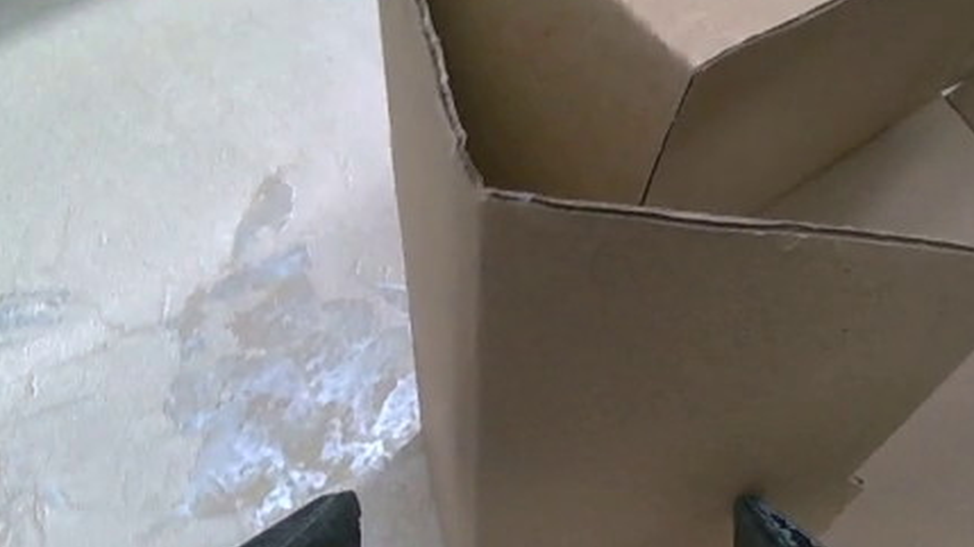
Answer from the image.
Operator: Is my end effector aligned on the box @ 636,46 inside 1 in?
Robot: no
